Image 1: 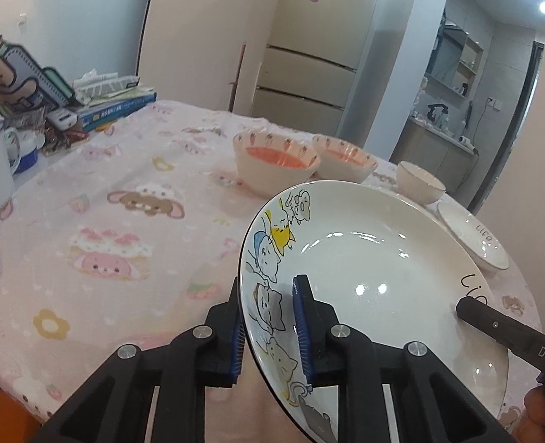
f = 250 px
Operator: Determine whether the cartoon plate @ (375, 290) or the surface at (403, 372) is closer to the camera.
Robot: Going with the surface at (403, 372).
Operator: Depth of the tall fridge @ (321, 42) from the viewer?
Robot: The camera is 109.0 centimeters from the tall fridge @ (321, 42).
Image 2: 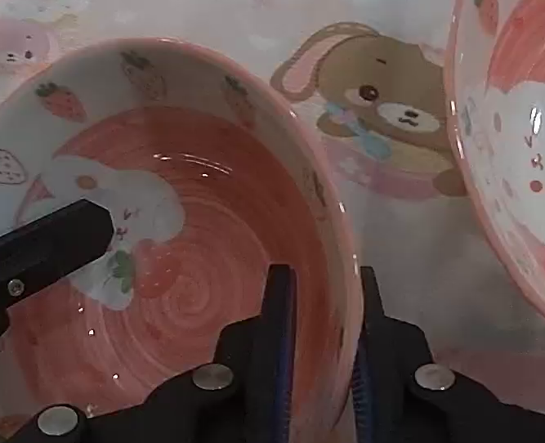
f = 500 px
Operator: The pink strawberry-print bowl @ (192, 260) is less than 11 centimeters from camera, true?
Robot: no
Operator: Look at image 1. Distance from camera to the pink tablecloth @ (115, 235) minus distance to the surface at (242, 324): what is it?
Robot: The pink tablecloth @ (115, 235) is farther by 12.4 centimeters.
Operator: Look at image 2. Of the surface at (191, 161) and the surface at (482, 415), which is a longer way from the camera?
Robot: The farther one is the surface at (191, 161).
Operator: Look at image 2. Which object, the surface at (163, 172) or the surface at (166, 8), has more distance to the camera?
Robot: The surface at (166, 8) sits farther back.
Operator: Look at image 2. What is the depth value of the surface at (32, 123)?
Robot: I'd say 12.9 centimeters.
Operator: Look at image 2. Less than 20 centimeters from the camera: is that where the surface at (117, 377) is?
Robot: yes
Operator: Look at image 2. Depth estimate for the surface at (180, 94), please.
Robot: It's roughly 12.4 centimeters from the lens.
